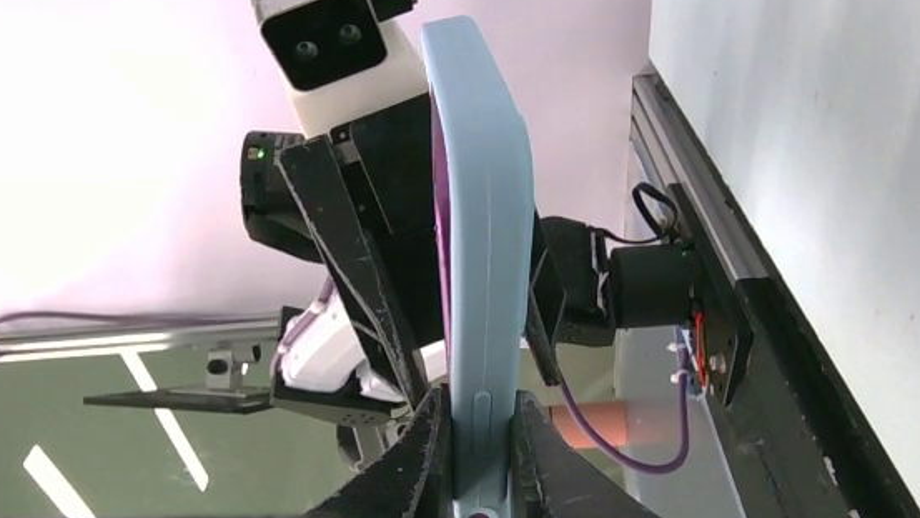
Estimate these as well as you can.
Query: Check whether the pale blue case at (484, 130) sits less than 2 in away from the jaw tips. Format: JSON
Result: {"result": false}
